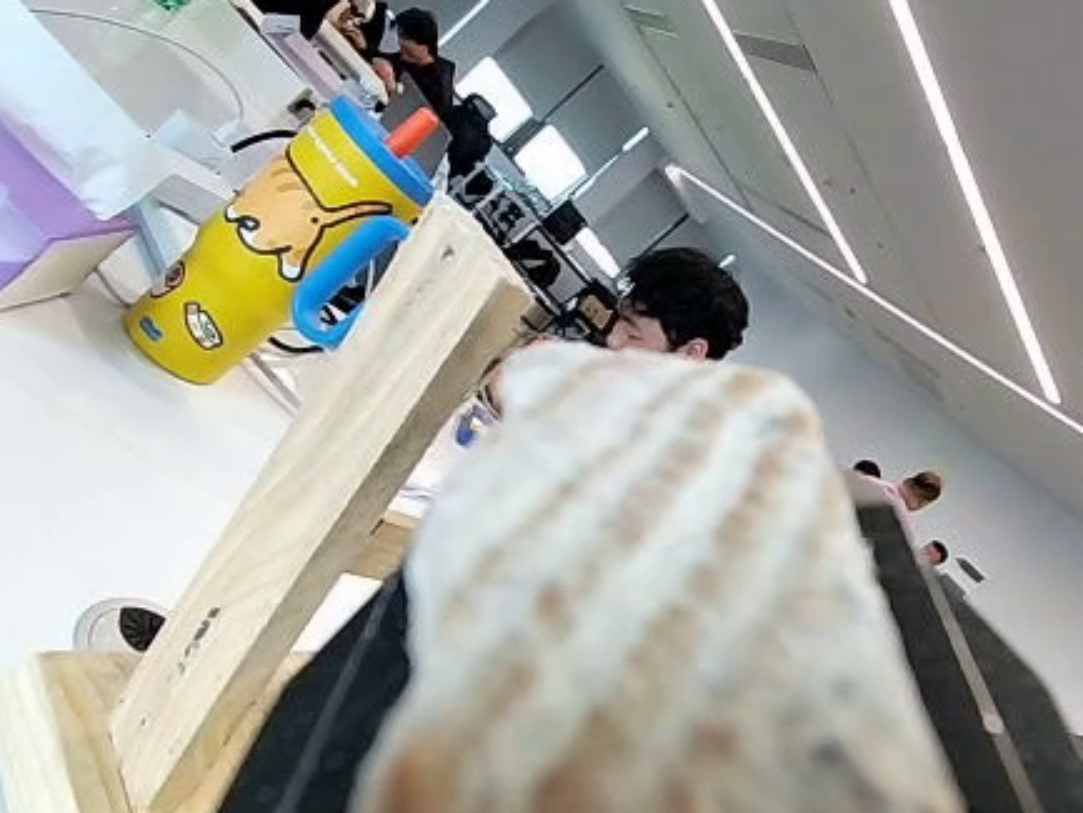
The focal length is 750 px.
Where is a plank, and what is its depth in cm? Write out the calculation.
Pixel: (448, 303)
Opposite edges: (253, 484), (358, 556)
Span in pixels = √((358 - 253)² + (556 - 484)²) = 127 px
Physical span ≈ 3.8 cm
Depth = focal length × physical span / span in pixels = 750 × 3.8 / 127 = 22.4 cm
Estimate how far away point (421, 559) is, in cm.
7.0
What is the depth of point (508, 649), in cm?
6.2
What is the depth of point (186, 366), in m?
0.499
